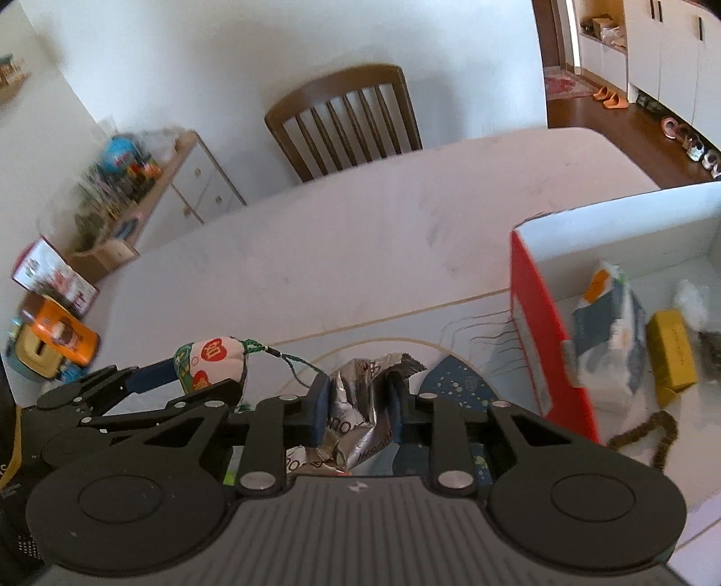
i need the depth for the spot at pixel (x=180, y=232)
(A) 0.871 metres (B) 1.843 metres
(A)
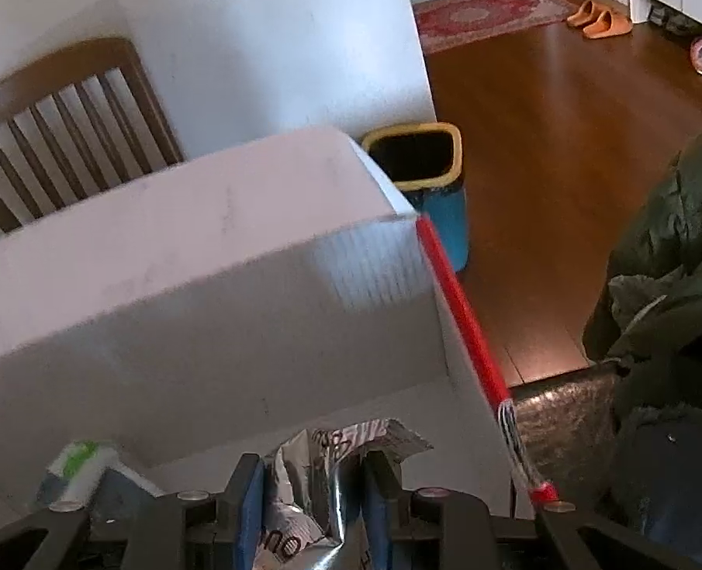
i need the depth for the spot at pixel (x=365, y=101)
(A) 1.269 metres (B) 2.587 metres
(A)
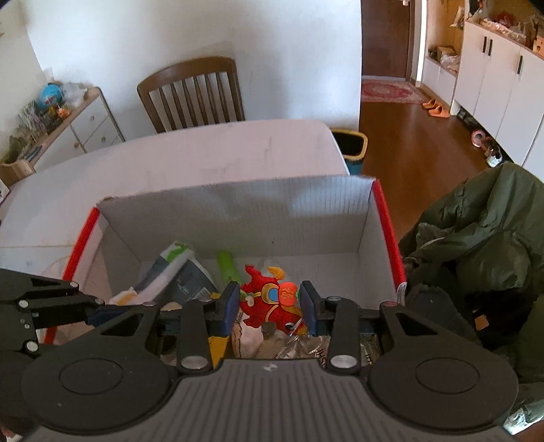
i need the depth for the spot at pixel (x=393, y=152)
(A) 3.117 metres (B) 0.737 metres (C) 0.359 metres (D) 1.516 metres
(D)
